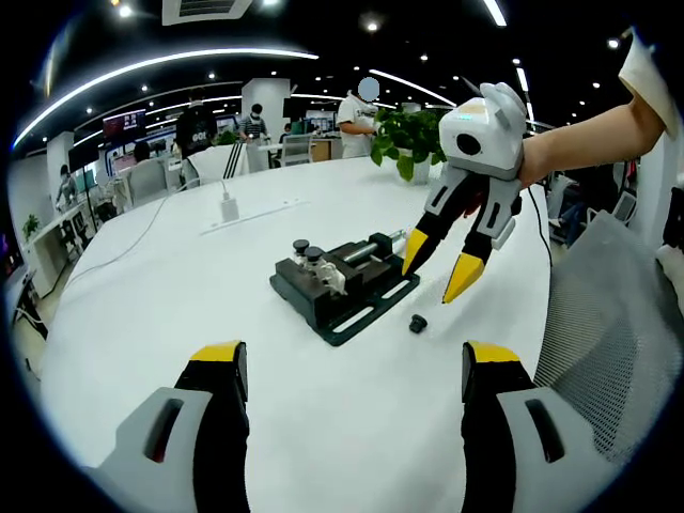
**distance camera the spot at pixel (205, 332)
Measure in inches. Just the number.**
8.0

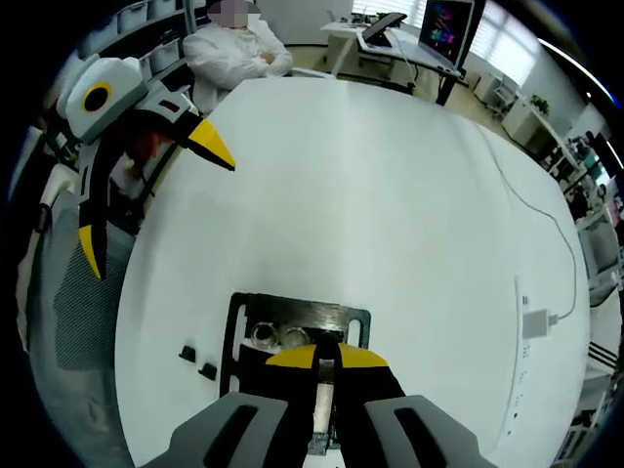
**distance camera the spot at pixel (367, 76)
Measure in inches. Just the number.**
78.6

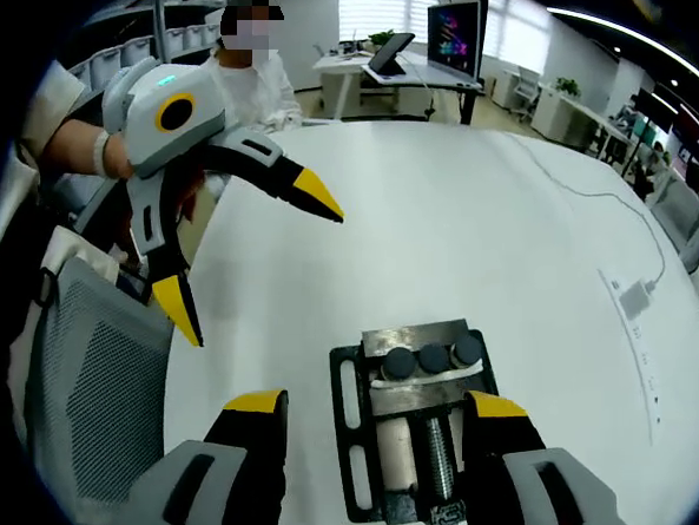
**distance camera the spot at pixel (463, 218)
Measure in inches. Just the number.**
11.7

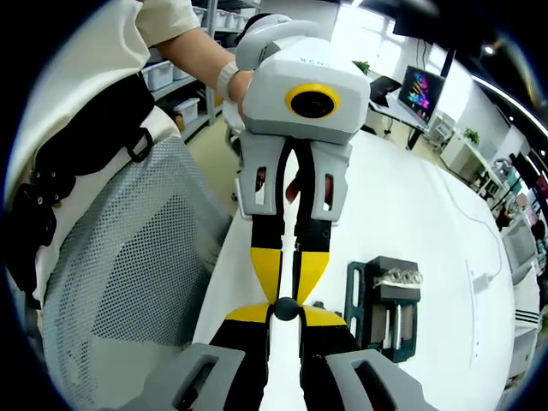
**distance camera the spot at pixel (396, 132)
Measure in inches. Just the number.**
89.5

